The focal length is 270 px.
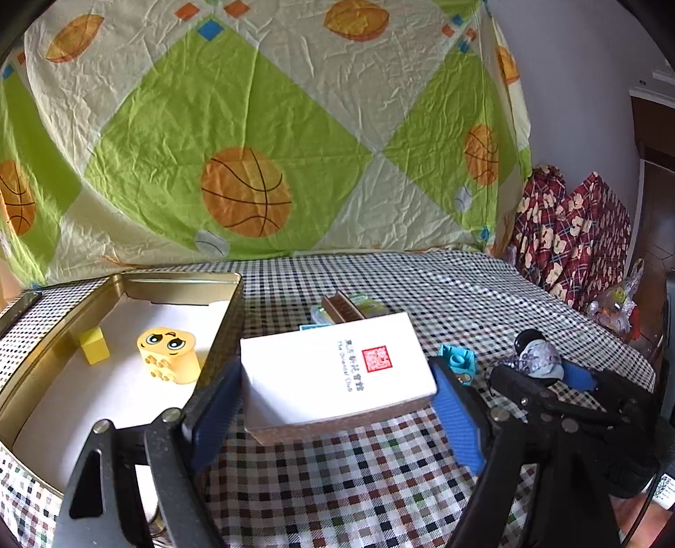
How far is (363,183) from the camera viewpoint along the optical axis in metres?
0.482

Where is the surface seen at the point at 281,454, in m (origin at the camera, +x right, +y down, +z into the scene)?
(-0.038, 0.122, 0.150)

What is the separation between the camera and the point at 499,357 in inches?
10.29

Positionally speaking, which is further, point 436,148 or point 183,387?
point 436,148

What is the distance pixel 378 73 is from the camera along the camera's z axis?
40.3 centimetres

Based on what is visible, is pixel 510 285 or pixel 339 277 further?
pixel 510 285

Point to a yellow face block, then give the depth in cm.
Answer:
(169,355), 17.9 cm

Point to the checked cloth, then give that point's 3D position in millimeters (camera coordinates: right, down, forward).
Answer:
(387, 494), at (32, 137, 124)

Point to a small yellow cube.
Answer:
[95,345]

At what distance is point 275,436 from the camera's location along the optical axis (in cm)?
9.1

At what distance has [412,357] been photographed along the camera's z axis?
10.2 centimetres

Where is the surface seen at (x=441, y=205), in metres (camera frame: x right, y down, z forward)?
(0.234, -0.157, 0.563)

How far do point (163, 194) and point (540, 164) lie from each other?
1046 mm

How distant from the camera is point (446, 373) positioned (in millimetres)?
94

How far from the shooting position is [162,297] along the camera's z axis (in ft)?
0.997

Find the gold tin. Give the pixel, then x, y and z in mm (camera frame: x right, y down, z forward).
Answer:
[231,322], at (-98, 44, 232)

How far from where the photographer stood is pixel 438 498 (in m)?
0.118

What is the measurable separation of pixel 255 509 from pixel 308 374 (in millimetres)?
106

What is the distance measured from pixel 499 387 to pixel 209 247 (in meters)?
0.467

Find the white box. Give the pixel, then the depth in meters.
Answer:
(339,368), 0.100 meters

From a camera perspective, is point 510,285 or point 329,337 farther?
point 510,285

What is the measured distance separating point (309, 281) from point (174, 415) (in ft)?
1.149
